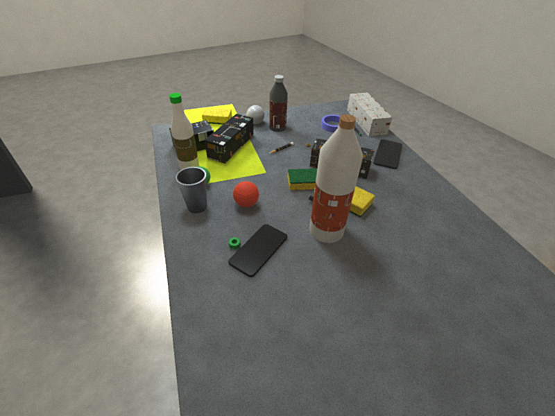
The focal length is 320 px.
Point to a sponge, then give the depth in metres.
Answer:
[302, 179], 0.914 metres

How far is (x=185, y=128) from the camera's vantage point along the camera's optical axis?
878mm

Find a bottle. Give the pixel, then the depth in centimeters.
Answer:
(182, 134), 88.3 centimeters

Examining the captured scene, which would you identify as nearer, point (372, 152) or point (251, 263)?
point (251, 263)

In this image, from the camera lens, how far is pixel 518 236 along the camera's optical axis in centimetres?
168.7

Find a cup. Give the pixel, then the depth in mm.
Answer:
(193, 191), 781 mm

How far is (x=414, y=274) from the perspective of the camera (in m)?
0.719

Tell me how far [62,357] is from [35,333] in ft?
0.576

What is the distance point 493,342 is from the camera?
1.999 ft

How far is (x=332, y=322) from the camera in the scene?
0.631m

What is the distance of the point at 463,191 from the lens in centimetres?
194.9

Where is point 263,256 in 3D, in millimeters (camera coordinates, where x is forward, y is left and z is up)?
(737, 33, -112)

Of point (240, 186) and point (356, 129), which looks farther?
point (356, 129)

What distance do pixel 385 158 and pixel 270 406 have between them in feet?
2.620

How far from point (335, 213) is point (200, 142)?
55.2cm

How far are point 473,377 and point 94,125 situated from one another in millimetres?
2710

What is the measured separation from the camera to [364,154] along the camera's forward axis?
3.101ft

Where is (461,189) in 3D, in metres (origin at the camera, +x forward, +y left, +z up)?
(1.959, -1.136, 0.113)

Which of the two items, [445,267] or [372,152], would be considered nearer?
[445,267]

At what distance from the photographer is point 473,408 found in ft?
1.731

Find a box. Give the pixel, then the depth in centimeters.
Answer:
(369, 114), 112.5 centimeters
